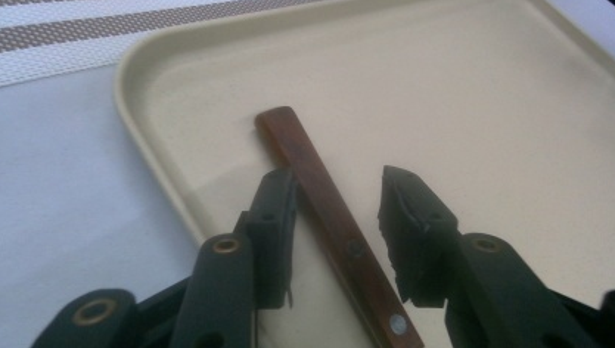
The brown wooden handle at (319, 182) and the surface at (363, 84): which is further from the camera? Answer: the surface at (363, 84)
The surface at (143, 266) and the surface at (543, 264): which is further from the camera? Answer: the surface at (543, 264)
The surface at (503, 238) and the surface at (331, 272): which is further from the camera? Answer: the surface at (503, 238)
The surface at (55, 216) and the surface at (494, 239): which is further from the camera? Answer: the surface at (55, 216)
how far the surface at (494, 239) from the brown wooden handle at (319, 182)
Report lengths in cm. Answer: approx. 4.9 centimeters
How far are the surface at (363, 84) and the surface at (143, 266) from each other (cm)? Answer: approx. 12.8 centimeters
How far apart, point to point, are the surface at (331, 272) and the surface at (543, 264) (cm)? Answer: approx. 11.4 centimeters
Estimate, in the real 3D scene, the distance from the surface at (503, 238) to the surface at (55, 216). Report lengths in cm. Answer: approx. 17.5 centimeters
